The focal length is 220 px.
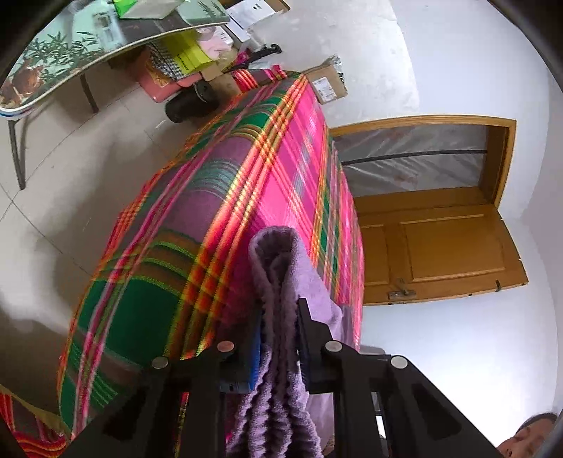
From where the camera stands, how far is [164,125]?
2.536 ft

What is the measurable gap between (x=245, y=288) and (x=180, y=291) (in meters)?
0.051

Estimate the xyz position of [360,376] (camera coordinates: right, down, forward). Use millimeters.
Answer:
(28, 44, 60)

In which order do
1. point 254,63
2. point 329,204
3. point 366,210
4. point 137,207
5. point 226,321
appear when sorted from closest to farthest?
point 226,321
point 137,207
point 329,204
point 254,63
point 366,210

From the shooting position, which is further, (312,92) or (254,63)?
(254,63)

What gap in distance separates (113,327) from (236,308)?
0.242 feet

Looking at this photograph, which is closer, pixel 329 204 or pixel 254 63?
pixel 329 204

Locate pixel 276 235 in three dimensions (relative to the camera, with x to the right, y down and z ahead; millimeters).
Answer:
(-2, -8, 143)

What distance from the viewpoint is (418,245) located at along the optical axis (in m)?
1.307

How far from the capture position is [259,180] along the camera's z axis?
166mm

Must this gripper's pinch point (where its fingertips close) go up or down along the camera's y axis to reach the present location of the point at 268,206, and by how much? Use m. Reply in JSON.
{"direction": "up", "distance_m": 0.068}

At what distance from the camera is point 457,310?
107.3 cm

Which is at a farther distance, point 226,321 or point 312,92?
point 312,92

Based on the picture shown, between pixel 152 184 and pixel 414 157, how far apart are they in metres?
1.845

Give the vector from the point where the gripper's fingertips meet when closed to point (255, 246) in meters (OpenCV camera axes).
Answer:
(-0.015, -0.036, 0.007)

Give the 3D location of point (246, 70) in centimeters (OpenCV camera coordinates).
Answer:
(-8.3, -45.1, 41.1)

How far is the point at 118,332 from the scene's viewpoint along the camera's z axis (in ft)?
0.230

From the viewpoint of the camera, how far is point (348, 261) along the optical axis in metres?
0.514

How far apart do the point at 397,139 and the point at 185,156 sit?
5.455 ft

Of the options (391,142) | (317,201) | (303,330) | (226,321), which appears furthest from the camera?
(391,142)

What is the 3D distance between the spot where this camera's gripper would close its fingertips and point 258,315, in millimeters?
31

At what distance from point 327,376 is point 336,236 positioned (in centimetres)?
36.7

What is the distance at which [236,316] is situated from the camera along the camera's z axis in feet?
0.411

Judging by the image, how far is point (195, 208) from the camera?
0.111 metres

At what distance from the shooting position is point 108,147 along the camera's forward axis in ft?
1.789

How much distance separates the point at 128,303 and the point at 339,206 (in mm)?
456

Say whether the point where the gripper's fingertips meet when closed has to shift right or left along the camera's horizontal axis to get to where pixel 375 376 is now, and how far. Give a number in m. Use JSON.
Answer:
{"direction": "right", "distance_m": 0.035}
